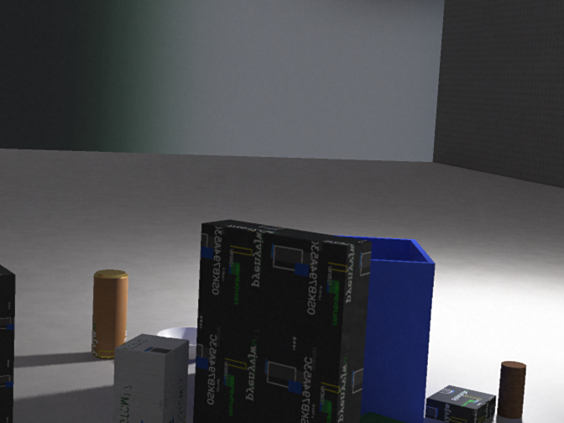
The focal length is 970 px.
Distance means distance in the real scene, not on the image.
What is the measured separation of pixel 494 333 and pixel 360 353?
0.770m

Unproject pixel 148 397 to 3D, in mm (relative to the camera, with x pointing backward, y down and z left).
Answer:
(-1135, 218, 157)

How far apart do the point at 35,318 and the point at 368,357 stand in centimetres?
72.9

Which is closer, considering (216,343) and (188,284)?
(216,343)

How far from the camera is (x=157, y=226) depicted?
2906mm

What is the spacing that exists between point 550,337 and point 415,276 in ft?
2.132

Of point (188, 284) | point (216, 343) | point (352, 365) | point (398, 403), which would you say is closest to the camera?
point (352, 365)

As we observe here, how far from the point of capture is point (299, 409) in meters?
1.100

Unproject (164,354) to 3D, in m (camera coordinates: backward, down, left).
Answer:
(-1.124, 0.166, 0.137)

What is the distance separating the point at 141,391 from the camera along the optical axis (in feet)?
3.731

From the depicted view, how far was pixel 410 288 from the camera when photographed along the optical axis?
125.5 centimetres

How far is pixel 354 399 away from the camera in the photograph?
110.3cm

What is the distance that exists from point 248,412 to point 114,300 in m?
0.427

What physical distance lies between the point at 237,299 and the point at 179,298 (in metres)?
0.838

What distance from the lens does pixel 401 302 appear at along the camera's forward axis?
4.125 ft

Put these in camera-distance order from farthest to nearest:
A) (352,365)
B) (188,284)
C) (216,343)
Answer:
(188,284)
(216,343)
(352,365)

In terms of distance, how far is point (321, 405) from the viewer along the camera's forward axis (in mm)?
1083

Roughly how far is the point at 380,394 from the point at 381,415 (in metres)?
0.045

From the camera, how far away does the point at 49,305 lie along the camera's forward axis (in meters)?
1.844

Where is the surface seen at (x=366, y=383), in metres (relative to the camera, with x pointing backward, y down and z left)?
(-1.271, 0.226, -0.111)

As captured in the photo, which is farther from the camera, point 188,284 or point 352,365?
point 188,284

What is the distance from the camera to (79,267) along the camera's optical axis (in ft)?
7.288
